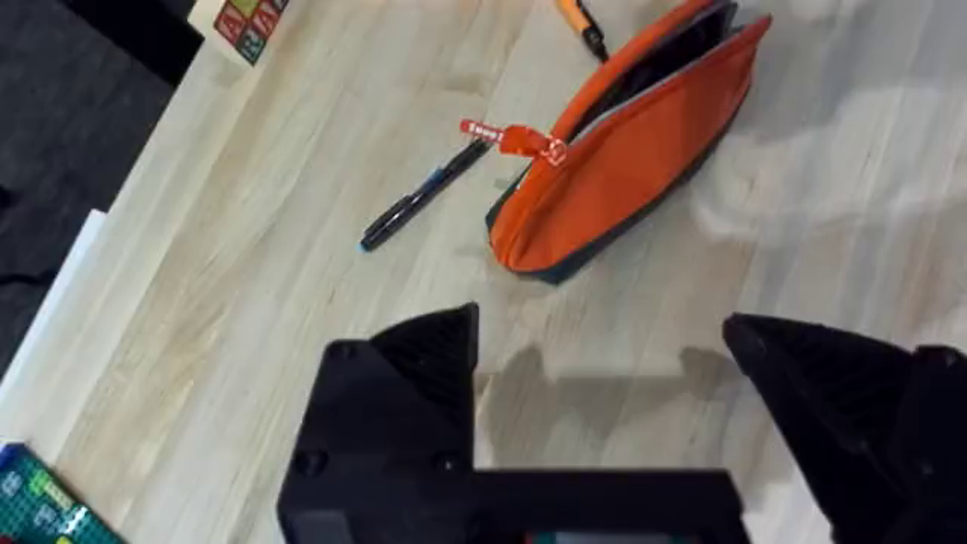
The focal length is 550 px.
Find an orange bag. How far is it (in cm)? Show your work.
Position in the image: (642, 123)
Opposite edges: (489, 214), (750, 74)
Span in the image = √((750 − 489)² + (214 − 74)²) = 296 px
Actual span ≈ 19.5 cm
Depth = focal length × actual span ÷ span in the image = 550 × 19.5 ÷ 296 = 36.2 cm
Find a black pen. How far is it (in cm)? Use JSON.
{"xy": [401, 212], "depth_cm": 43.7}
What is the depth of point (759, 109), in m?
0.401
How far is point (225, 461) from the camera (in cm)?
42.6
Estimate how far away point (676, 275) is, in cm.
38.3
